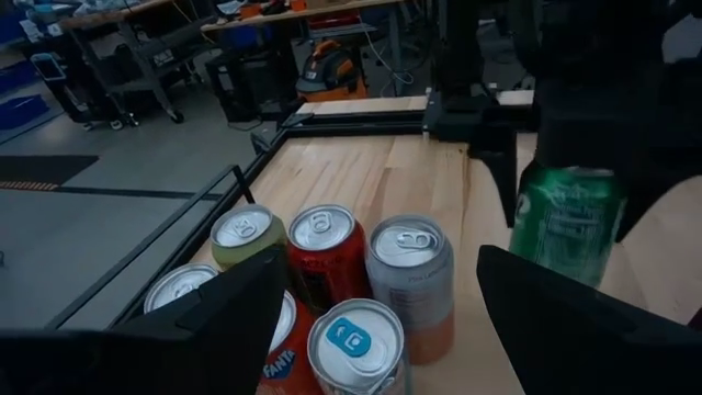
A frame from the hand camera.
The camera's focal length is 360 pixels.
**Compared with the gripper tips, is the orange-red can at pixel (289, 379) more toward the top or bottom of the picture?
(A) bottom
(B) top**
(A)

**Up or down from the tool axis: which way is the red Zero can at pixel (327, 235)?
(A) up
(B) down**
(B)

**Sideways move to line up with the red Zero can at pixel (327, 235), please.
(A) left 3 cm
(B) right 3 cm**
(A)

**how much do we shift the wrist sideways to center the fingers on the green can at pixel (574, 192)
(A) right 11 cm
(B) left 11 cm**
(A)

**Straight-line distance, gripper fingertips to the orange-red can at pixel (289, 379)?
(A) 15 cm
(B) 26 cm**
(A)

